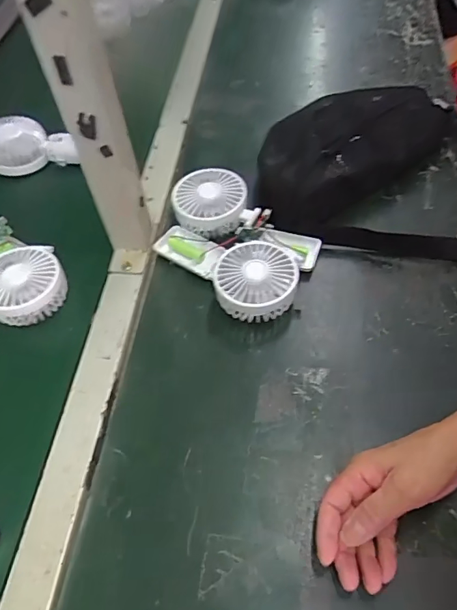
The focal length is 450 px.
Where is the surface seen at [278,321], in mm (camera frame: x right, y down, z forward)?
(54, 19, 488)

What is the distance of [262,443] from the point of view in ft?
1.359

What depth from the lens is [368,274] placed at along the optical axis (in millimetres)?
525

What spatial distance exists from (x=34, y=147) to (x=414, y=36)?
64.2 cm

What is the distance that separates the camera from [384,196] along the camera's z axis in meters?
0.583

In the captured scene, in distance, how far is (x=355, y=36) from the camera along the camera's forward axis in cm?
82.7

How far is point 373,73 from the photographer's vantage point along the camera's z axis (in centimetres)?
73.9

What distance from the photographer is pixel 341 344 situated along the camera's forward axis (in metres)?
0.471

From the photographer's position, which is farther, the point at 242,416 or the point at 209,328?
the point at 209,328

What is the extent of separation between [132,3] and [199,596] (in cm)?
96.5

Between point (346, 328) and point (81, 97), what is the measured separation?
0.329 meters

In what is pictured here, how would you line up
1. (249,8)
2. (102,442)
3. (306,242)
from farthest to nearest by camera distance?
1. (249,8)
2. (306,242)
3. (102,442)

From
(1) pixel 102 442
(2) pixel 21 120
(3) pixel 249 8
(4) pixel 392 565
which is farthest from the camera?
(3) pixel 249 8

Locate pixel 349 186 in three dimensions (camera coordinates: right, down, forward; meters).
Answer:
(0.142, -0.137, 0.544)

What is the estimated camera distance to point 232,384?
45.3 cm

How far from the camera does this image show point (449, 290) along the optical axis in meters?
0.493

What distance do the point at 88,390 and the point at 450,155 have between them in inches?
21.67

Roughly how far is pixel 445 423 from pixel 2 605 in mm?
377

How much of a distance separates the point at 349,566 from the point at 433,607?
76mm

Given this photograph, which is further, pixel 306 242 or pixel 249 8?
pixel 249 8

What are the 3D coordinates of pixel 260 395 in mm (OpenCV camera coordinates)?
(32, 90, 442)

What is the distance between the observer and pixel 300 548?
14.02 inches
